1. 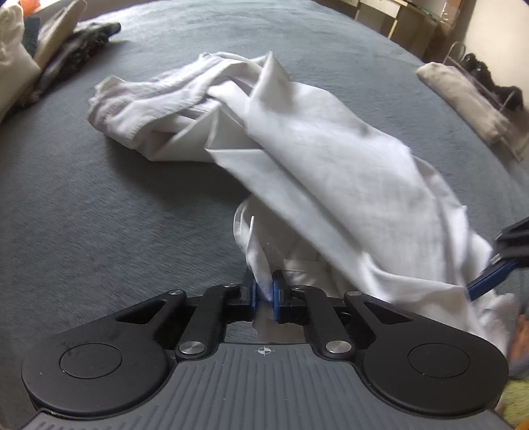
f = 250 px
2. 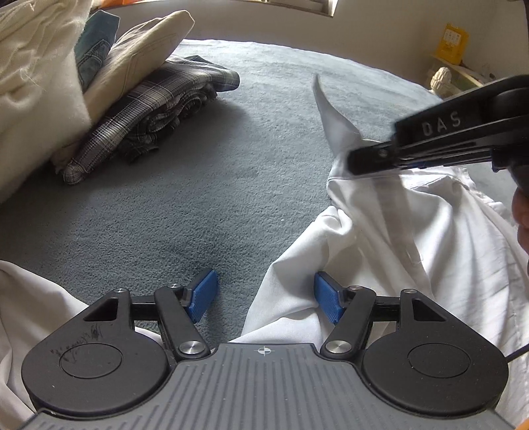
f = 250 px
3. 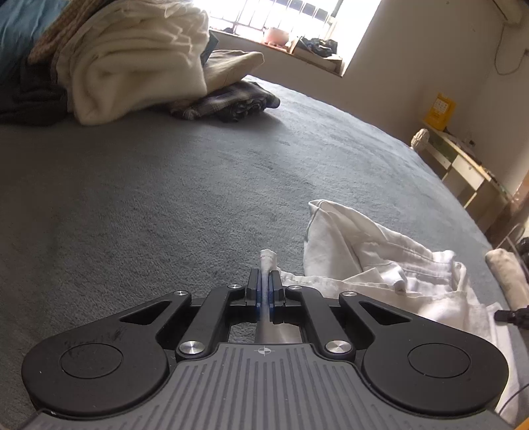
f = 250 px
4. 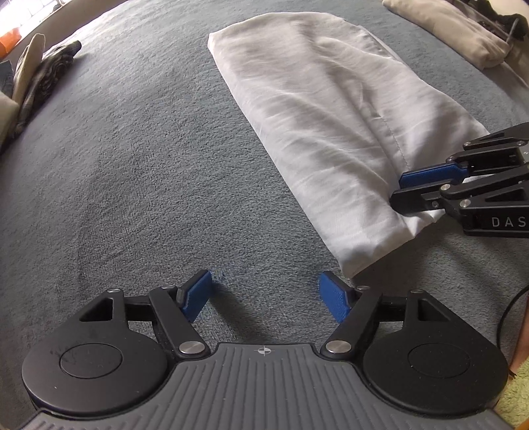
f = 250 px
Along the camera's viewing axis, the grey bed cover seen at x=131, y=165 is 19.0 centimeters out.
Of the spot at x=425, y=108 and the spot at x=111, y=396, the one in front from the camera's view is the spot at x=111, y=396.
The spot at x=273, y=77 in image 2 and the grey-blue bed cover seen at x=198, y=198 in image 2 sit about 33.3 centimeters from each other.
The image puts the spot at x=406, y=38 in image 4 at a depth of 25.0 centimeters.
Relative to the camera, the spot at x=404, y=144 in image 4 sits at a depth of 15.7 centimeters.
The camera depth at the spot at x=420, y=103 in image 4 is 15.4 centimeters.
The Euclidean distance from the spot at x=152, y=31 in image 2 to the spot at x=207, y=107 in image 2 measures 12.7 centimeters.
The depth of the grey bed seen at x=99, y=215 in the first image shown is 15.9 centimeters.
